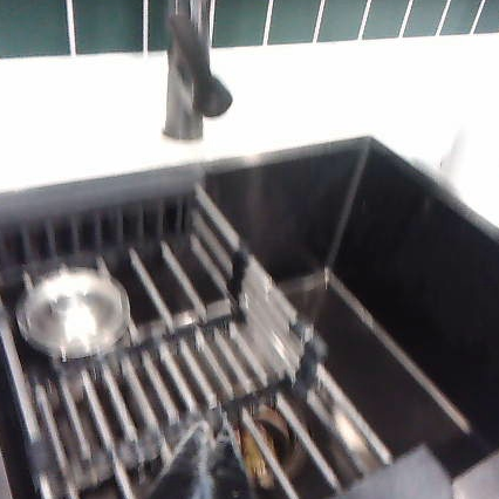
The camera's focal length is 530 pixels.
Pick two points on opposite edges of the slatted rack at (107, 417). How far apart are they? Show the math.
Physical size: about 19.5 cm
Opposite edges: (16, 397), (304, 324)
Size in the image = sqrt((304 - 16)^2 + (397 - 324)^2) = 297 px
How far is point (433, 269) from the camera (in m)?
0.589
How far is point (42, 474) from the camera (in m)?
0.291
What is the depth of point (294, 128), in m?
0.634
